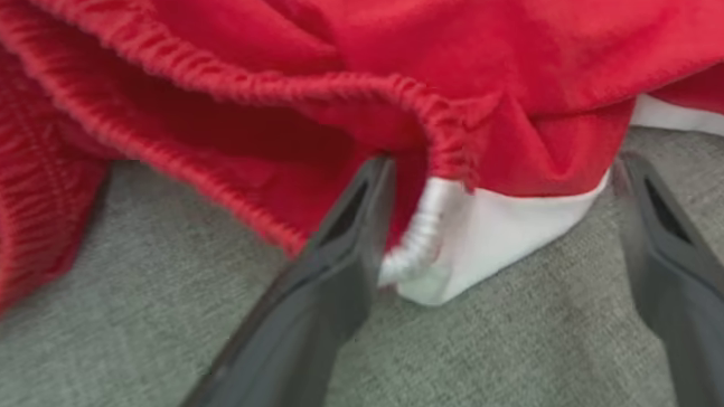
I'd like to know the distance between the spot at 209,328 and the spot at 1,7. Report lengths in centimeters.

They're about 7.2 cm apart.

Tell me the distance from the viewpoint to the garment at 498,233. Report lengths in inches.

The depth is 4.9 in.

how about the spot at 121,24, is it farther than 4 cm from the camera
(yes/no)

Yes.

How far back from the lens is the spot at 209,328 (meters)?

Roughly 0.132 m from the viewpoint.

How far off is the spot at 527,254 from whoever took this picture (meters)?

Depth: 0.129 m.

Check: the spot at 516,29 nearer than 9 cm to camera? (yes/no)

No.

